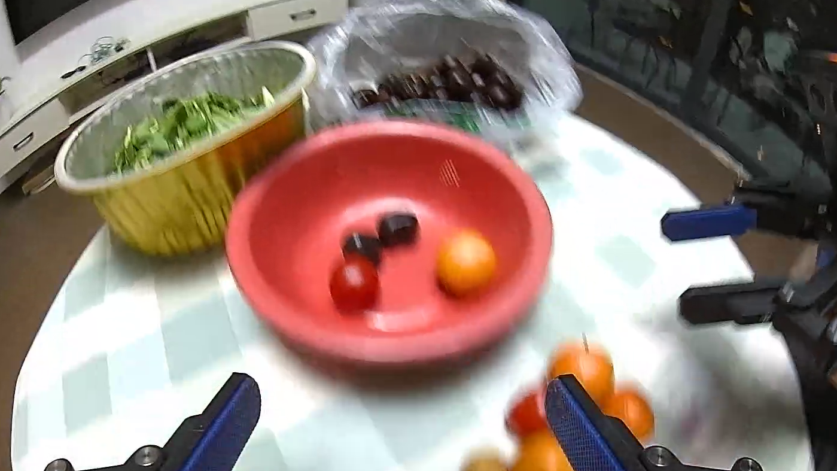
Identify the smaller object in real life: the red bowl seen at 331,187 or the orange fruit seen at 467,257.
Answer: the orange fruit
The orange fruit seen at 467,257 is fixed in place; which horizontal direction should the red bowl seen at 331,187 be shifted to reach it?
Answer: right
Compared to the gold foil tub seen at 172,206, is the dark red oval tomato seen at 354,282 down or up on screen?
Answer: down
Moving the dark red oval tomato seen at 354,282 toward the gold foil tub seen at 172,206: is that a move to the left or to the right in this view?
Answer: left
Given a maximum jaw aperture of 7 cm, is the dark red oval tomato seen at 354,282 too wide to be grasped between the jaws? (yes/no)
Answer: no
